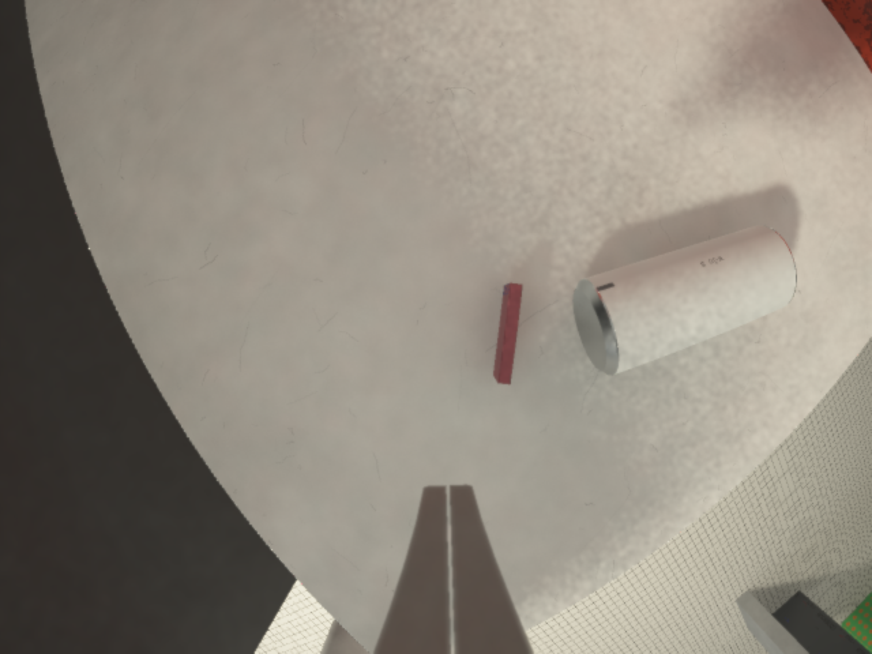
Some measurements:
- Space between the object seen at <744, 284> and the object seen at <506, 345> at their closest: 2.9 cm
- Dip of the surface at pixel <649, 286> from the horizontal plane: 32 degrees
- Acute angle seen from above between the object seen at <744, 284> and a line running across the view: 17 degrees
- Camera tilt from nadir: 3 degrees
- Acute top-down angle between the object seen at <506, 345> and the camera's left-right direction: 83 degrees
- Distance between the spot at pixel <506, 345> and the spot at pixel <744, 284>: 13.4 cm
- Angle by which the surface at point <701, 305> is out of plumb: 83 degrees
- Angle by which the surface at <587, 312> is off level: 90 degrees
